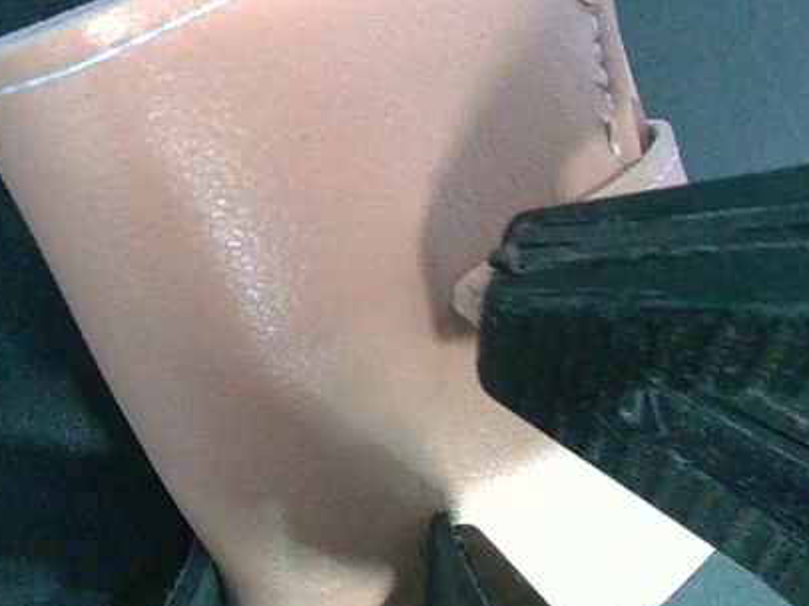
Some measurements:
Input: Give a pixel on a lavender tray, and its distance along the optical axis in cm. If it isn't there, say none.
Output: none
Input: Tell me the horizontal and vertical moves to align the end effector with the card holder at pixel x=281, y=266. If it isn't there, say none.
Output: left 0.4 cm, up 4.2 cm
